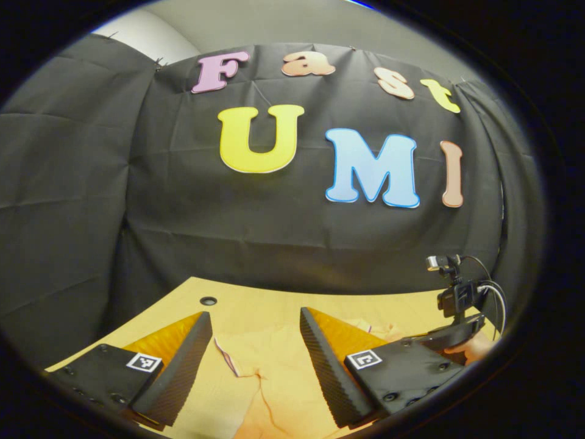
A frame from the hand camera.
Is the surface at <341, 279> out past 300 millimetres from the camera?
yes
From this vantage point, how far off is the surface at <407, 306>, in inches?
21.8 inches
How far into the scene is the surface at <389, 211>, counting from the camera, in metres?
0.689 metres
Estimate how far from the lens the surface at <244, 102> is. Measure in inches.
27.7 inches
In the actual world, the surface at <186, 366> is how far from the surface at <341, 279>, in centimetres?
71.6 centimetres
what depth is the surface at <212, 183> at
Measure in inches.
28.3 inches
